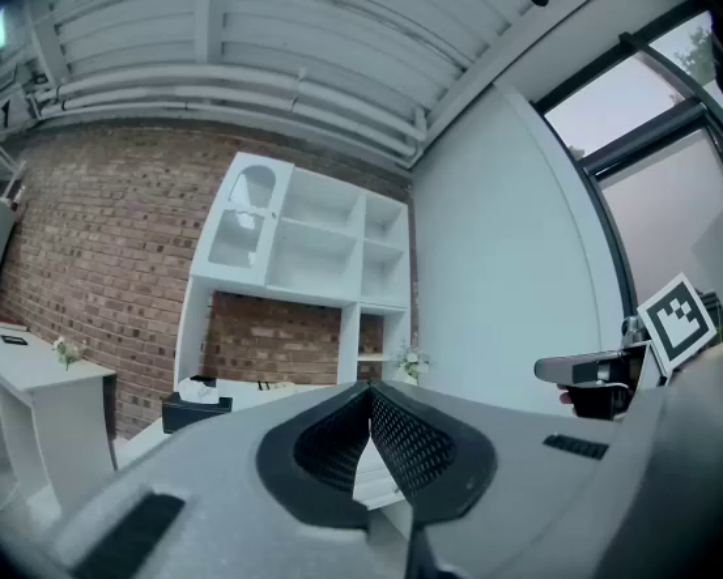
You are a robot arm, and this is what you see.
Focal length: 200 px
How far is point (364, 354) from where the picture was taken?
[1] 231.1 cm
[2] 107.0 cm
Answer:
[2] 107.0 cm
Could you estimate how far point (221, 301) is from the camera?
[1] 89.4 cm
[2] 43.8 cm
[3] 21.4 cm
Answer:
[1] 89.4 cm
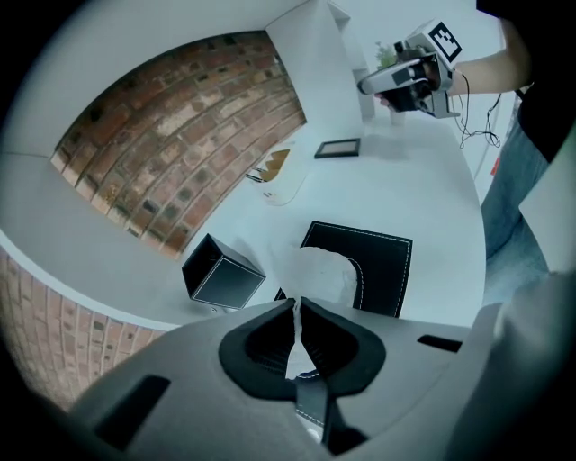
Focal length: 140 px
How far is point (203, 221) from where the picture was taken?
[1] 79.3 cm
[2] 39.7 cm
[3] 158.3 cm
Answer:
[2] 39.7 cm
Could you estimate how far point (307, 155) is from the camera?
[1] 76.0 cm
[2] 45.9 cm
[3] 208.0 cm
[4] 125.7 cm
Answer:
[2] 45.9 cm
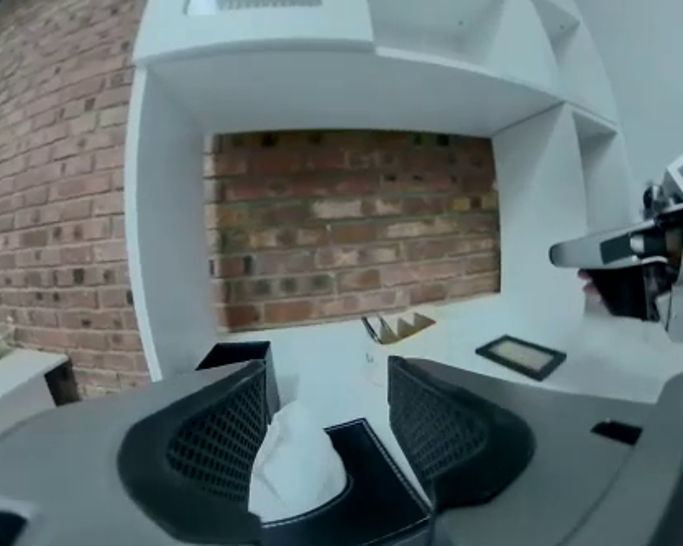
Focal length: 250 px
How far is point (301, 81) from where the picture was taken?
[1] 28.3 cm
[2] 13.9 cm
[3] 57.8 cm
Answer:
[1] 28.3 cm
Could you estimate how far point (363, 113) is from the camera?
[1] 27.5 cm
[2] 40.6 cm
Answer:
[2] 40.6 cm
